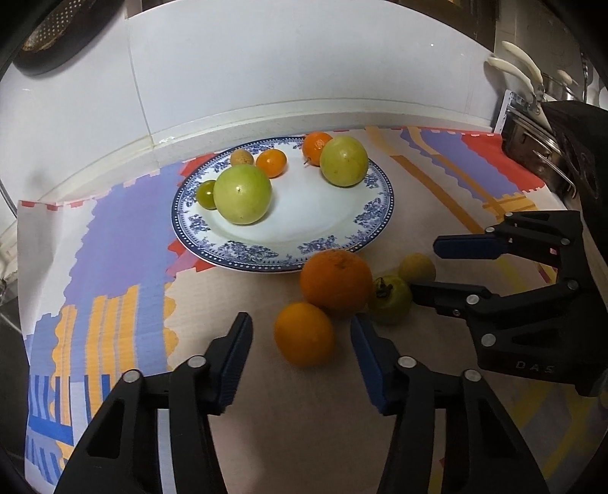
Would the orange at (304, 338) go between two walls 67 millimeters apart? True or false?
true

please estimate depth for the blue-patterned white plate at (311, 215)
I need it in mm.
203 millimeters

